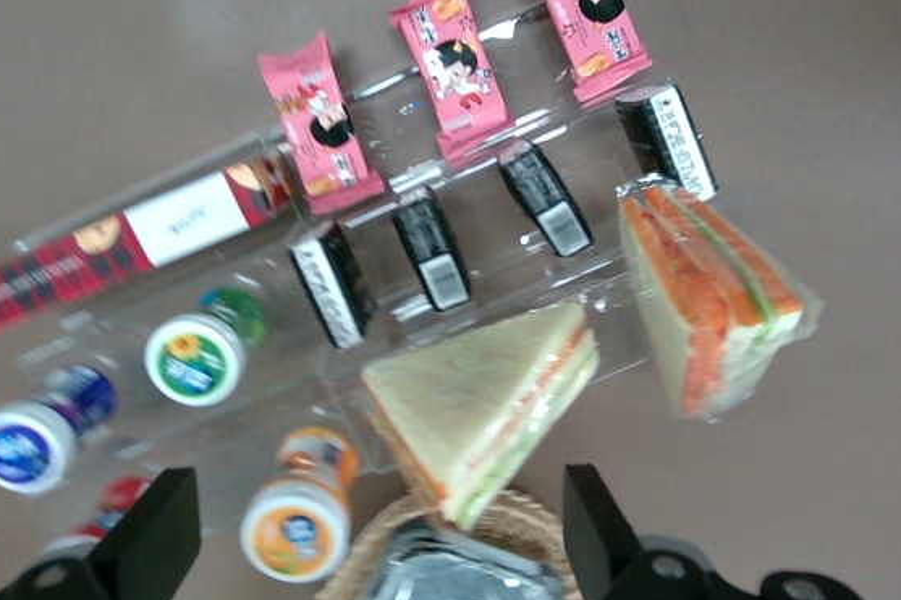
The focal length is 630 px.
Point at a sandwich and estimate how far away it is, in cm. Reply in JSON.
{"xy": [717, 295], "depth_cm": 29.5}
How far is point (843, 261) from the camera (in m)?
0.537
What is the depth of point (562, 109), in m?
0.508
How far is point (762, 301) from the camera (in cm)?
28.2
